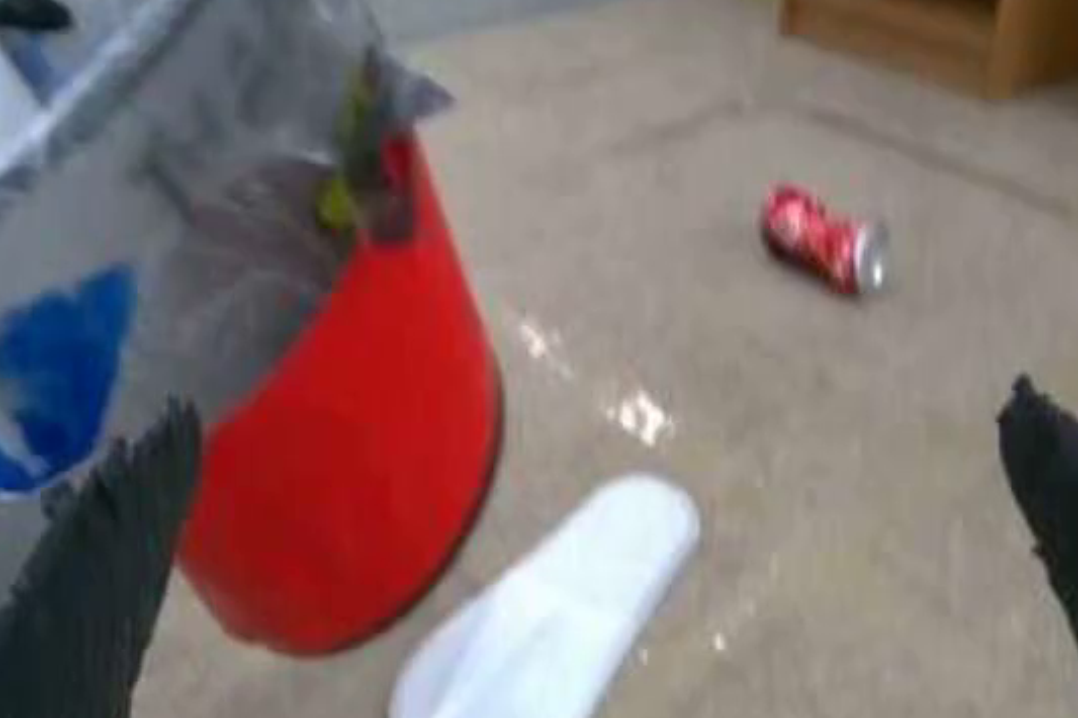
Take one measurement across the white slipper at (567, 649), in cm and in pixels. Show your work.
Real size ≈ 9.8 cm
Edges: (499, 581), (606, 688)
Apparent size = √((606 − 499)² + (688 − 581)²) = 151 px
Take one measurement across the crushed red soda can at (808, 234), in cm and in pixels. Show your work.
Real size ≈ 13.3 cm
Edges: (760, 213), (886, 268)
Apparent size = √((886 − 760)² + (268 − 213)²) = 137 px
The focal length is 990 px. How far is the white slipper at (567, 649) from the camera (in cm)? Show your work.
Distance from the camera = focal length × real size / apparent size = 990 × 9.8 / 151 = 64.3 cm
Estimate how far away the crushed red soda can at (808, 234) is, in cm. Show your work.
Distance from the camera = focal length × real size / apparent size = 990 × 13.3 / 137 = 96.1 cm
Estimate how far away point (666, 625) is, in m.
0.642
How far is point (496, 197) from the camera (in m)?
1.178
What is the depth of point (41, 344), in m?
0.318
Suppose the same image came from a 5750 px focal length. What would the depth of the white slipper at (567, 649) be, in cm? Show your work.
Distance from the camera = focal length × real size / apparent size = 5750 × 9.8 / 151 = 373.2 cm
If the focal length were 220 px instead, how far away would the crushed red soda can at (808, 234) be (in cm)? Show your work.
Distance from the camera = focal length × real size / apparent size = 220 × 13.3 / 137 = 21.4 cm
